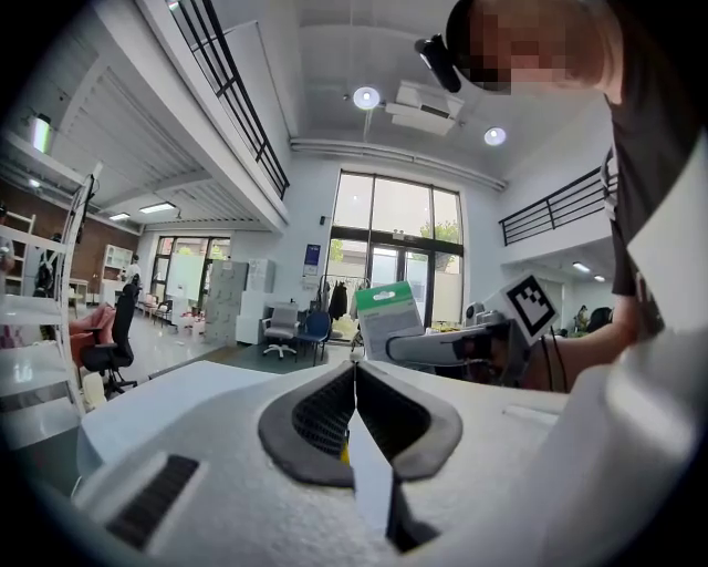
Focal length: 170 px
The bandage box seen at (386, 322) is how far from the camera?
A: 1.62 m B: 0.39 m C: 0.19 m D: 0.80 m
C

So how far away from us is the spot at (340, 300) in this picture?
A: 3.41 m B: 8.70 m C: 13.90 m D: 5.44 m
A

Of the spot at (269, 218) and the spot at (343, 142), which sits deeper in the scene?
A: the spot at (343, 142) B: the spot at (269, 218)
A

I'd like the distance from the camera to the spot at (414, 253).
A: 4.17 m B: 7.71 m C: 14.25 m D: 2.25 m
A

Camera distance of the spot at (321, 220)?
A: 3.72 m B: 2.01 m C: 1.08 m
A

